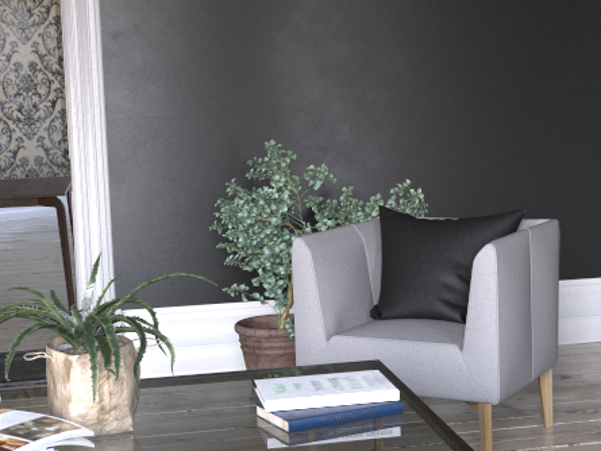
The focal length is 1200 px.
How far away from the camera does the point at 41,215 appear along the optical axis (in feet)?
46.9

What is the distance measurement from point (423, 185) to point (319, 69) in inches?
30.2

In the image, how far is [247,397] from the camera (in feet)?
9.70

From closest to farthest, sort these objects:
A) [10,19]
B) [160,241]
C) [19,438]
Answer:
[19,438]
[160,241]
[10,19]

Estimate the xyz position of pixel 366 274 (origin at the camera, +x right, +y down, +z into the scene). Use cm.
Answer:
(25, 19, 454)

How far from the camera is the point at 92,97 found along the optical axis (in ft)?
18.3

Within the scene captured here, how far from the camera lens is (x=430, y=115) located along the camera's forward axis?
5.85 metres

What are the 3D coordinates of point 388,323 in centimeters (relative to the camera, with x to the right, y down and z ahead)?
(32, 35, 432)

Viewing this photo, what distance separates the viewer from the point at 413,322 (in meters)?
4.30

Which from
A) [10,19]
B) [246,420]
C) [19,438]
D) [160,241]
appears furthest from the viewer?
[10,19]

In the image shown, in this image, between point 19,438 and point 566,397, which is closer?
point 19,438

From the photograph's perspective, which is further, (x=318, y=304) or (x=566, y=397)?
(x=566, y=397)

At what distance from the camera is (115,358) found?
2.52 metres

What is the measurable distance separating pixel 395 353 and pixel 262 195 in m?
1.05

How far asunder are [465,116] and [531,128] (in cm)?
35

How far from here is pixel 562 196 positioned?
600cm

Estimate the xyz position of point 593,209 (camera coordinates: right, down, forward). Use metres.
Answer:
(1.50, -0.08, 6.03)

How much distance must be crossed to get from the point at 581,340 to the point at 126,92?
2.58 metres

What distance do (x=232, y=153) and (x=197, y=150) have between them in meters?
0.17

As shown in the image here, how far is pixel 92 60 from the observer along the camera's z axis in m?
5.56

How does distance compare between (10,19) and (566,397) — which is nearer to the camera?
(566,397)

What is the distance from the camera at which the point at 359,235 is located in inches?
180

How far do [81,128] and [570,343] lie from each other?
8.66ft
